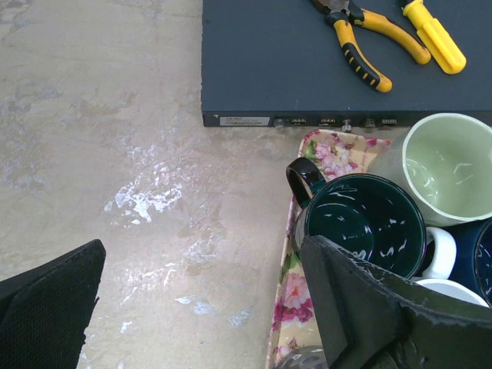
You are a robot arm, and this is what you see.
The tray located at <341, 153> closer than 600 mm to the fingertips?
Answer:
yep
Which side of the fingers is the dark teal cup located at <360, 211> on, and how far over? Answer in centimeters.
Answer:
13.2 to the right
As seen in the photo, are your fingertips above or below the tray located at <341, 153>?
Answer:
below
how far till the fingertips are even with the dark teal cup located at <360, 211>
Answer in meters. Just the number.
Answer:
0.107
